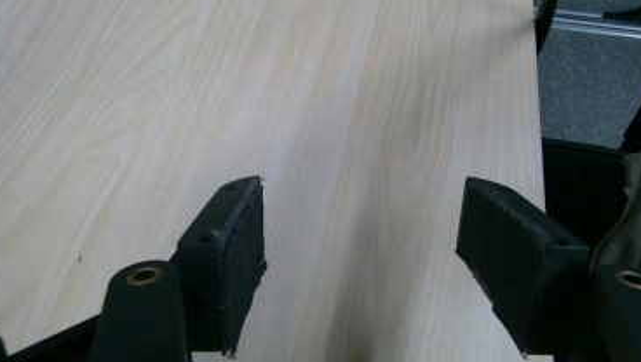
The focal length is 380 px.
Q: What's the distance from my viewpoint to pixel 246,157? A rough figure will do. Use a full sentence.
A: From where the picture was taken, pixel 246,157 is about 8 in away.
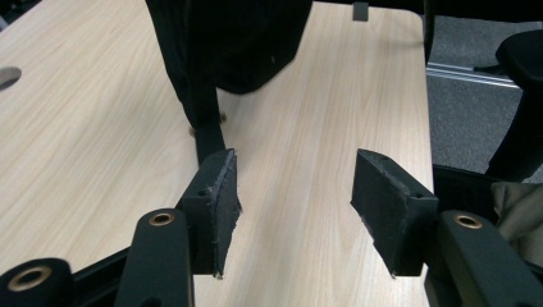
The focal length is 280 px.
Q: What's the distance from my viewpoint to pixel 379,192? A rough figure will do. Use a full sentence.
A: From where the picture was taken, pixel 379,192 is about 3 in away.
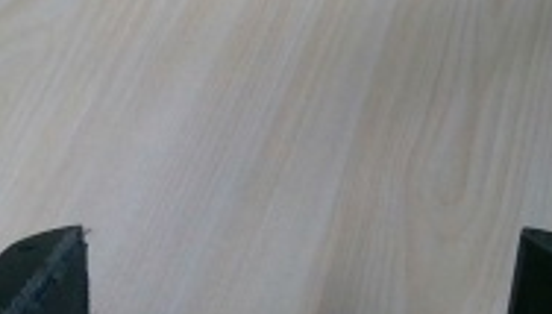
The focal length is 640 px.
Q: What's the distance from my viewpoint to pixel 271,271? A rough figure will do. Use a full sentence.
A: From where the picture was taken, pixel 271,271 is about 8 in away.
